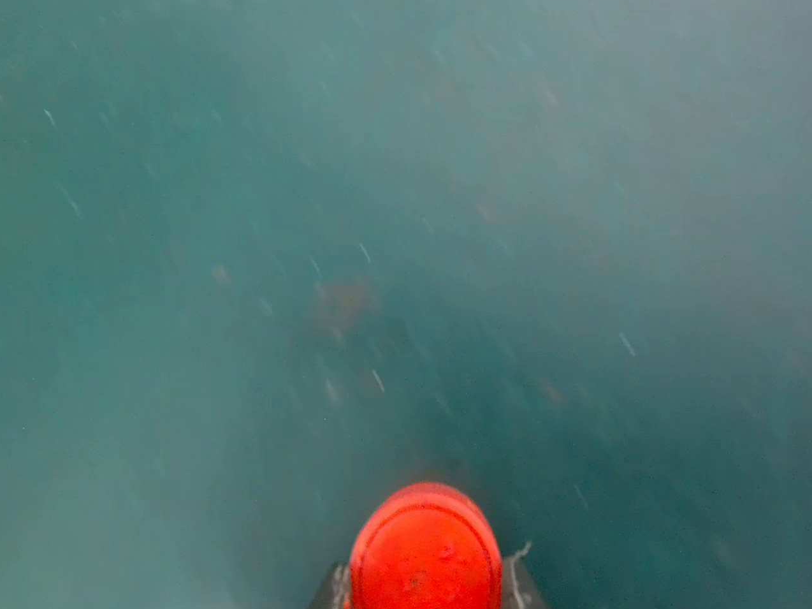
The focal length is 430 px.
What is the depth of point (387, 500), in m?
0.094
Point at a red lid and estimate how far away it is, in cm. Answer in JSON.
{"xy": [427, 560], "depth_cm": 8.4}
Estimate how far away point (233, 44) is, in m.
0.135
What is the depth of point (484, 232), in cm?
11.8
